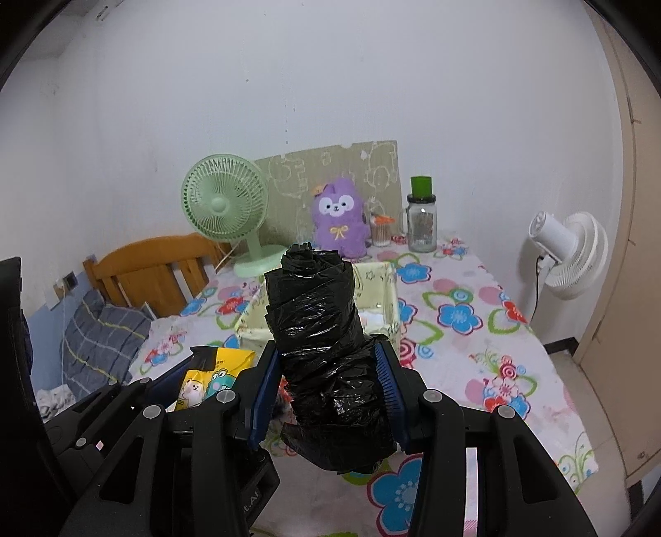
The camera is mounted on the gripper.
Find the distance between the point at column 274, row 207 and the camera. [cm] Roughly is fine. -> 73 centimetres
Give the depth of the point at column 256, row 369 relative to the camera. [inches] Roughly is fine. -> 4 inches
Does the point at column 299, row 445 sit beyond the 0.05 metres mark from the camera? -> yes
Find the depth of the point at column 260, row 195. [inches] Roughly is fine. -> 20 inches
